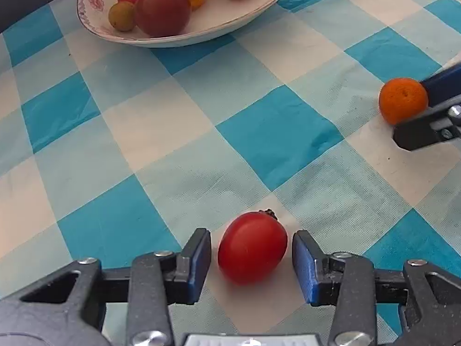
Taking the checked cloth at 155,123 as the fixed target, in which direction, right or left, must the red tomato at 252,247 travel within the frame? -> left
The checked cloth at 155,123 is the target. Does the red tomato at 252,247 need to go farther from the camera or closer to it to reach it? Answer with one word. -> farther
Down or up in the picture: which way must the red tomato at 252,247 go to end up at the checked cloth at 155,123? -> up
